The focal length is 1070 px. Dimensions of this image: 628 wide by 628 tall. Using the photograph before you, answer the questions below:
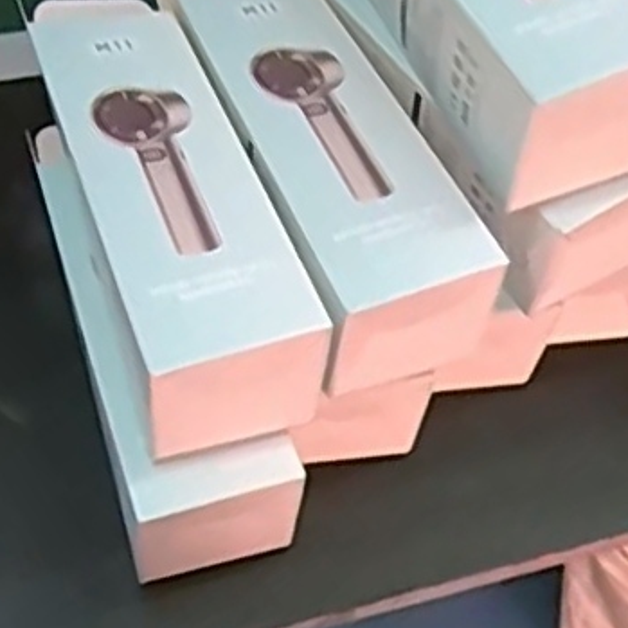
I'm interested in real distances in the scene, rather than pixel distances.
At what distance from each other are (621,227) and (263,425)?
0.154 meters

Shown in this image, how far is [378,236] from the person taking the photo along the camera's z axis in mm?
357

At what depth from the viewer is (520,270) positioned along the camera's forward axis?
0.401 meters

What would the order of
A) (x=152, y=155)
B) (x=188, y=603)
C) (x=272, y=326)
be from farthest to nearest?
(x=188, y=603)
(x=152, y=155)
(x=272, y=326)

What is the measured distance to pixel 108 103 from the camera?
37.4 cm

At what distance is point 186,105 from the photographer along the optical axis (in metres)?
0.384

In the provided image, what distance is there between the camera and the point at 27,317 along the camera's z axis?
0.457 metres

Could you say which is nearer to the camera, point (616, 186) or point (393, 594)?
point (616, 186)

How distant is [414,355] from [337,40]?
0.414 feet

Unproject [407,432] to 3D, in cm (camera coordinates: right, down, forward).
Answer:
(3.7, 4.7, 43.6)

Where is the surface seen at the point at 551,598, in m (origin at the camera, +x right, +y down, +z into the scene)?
(0.227, 0.272, 1.081)

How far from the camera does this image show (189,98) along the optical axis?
1.267 feet

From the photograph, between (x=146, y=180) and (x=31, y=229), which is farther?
(x=31, y=229)

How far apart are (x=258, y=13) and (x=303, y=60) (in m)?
0.031

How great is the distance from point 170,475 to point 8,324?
0.438 ft

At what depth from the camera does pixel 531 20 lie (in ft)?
1.124

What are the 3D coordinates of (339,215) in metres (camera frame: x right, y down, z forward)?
(0.008, -0.033, 0.360)

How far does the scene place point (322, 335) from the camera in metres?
0.337

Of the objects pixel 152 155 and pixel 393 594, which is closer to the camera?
pixel 152 155

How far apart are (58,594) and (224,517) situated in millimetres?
74

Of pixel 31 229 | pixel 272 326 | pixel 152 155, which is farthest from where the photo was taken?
pixel 31 229

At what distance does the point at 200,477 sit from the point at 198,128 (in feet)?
0.399

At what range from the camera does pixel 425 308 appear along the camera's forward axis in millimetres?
362
